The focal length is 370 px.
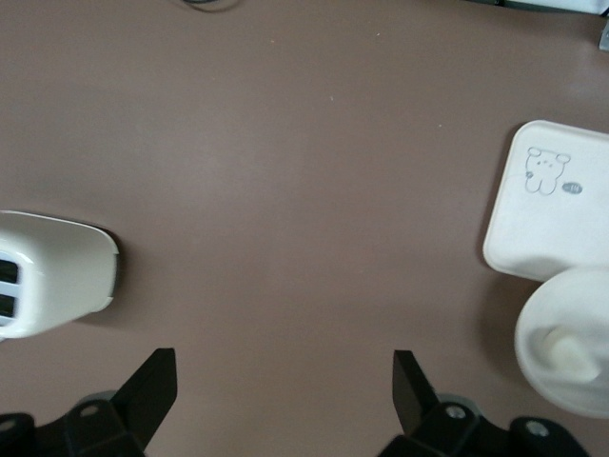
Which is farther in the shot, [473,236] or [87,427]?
[473,236]

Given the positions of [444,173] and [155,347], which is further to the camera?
[155,347]

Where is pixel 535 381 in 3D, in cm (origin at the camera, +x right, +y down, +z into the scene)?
(33.3, 21.8, 53.5)

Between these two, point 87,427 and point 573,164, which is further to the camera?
point 573,164

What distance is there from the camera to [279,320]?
0.570 meters

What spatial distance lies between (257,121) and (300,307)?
290 millimetres

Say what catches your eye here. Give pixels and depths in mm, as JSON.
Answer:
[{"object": "tray", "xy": [552, 204], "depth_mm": 525}, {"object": "plate", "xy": [579, 299], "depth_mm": 525}, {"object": "toaster", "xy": [52, 271], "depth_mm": 442}]

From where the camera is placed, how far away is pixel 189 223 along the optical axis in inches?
22.45

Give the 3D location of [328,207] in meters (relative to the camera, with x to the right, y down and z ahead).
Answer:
(0.032, -0.038, 0.553)

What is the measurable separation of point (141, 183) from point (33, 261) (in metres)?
0.193

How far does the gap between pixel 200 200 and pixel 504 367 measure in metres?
0.526

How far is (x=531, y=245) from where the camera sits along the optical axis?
1.742 ft

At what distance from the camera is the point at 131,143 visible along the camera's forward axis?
0.569 m

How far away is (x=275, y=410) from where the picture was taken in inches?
22.85

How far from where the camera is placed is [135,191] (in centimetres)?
57.4

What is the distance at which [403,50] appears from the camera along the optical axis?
0.530 m

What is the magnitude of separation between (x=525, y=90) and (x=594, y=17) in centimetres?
12.8

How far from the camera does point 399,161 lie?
0.541 metres
